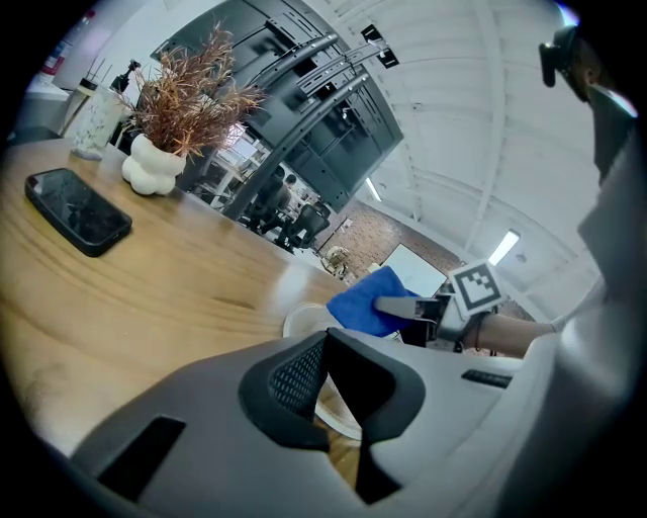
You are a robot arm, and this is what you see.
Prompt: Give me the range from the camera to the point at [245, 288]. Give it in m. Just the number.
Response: 0.21

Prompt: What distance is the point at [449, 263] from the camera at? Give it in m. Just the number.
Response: 3.05

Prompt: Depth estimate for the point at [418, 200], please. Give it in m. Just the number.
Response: 3.15

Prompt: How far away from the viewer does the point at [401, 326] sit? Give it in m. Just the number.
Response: 0.22

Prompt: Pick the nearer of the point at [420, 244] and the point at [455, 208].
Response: point at [455, 208]

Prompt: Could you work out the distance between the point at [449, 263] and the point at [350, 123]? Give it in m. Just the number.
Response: 3.83

